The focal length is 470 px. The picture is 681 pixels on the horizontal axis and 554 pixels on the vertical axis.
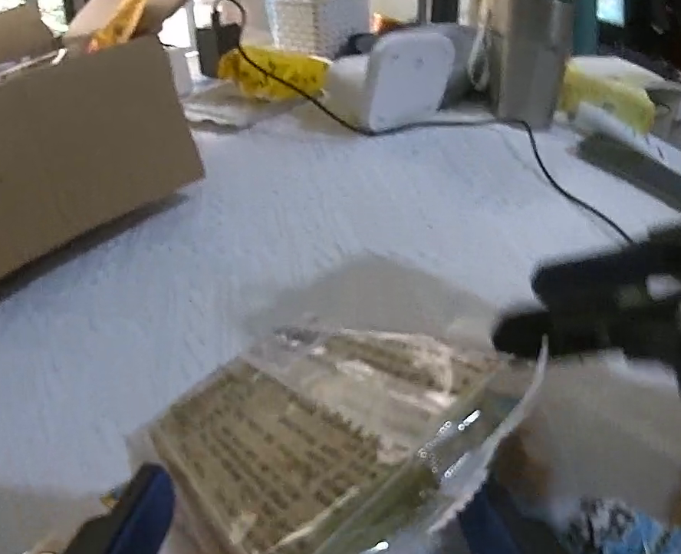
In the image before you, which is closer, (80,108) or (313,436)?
(313,436)

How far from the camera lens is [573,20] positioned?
1.251 ft

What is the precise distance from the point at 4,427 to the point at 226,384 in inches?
5.25

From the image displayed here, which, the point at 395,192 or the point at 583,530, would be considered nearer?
the point at 583,530

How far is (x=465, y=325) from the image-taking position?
23.6cm

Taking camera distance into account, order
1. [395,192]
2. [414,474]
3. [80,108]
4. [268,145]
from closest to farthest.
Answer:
[414,474], [80,108], [395,192], [268,145]

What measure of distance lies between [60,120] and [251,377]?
0.215m

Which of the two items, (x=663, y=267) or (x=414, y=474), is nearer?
(x=414, y=474)

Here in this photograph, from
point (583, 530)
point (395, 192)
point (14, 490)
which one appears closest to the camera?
point (583, 530)

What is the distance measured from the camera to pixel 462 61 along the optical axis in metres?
0.501

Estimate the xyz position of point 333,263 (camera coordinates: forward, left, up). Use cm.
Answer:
(27.7, 0.4, 0.8)

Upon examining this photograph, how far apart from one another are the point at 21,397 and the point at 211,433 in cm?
13.9

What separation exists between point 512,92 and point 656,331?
1.346 ft

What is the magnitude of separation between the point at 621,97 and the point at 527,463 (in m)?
0.461

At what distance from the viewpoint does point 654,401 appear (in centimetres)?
19.9

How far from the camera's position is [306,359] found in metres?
0.150

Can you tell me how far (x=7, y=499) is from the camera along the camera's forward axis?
149mm

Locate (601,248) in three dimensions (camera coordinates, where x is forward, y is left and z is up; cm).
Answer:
(29.8, -18.4, 2.7)

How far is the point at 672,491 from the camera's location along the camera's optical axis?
6.26 inches

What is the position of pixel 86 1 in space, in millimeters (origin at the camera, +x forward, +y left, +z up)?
(453, 300, 359)

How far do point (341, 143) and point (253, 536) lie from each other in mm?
364

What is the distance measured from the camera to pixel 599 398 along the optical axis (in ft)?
0.659

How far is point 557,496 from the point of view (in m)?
0.161
